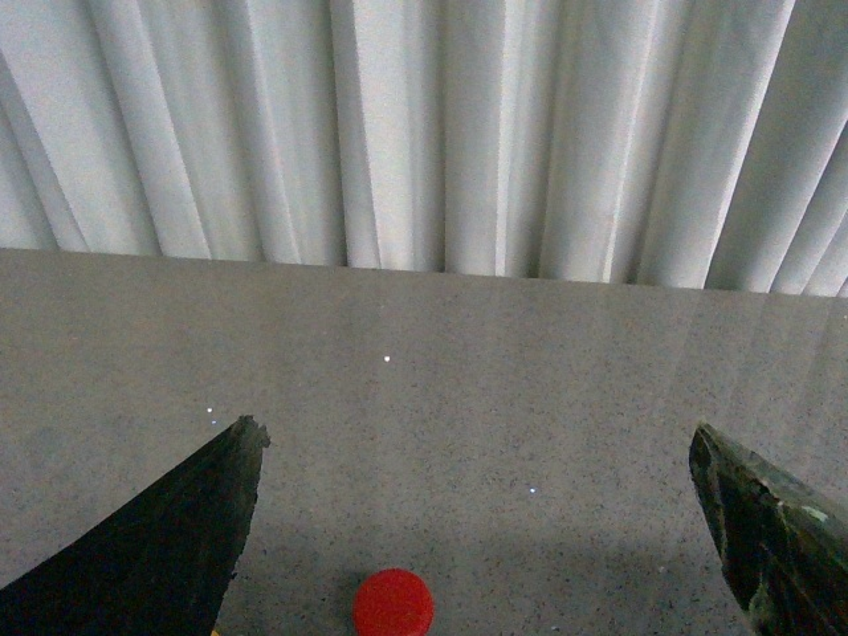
Is the target, the red-capped button, left or right of where the fingers are?
[1] left [2] right
1
Along the gripper's pointing direction, how far is the fingertip plane from the red-capped button?
[1] 1.5 in [2] 2.7 in
2
Should the gripper go up or down in the onboard camera view so it's aimed squarely at the red-capped button?
[1] down [2] up
1
